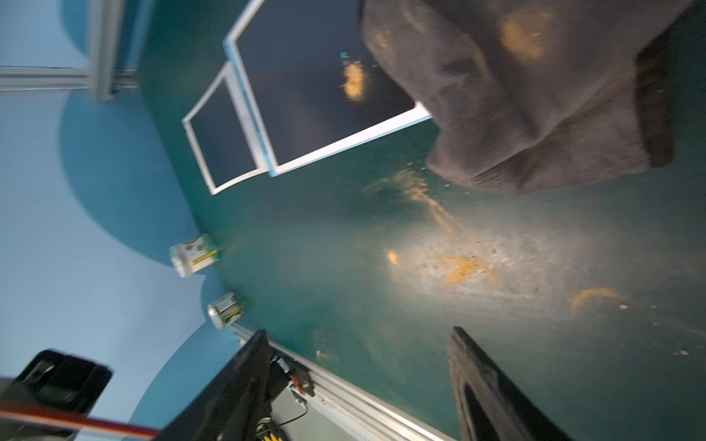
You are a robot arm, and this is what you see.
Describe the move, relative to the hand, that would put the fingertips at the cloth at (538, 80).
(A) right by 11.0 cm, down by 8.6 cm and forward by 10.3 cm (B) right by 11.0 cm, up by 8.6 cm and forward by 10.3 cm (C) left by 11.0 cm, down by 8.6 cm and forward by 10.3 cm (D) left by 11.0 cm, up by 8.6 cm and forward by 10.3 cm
(B) right by 11.0 cm, up by 8.6 cm and forward by 10.3 cm
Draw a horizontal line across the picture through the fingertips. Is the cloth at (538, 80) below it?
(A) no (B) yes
(A) no
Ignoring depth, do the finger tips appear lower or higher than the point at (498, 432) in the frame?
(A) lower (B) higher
(B) higher
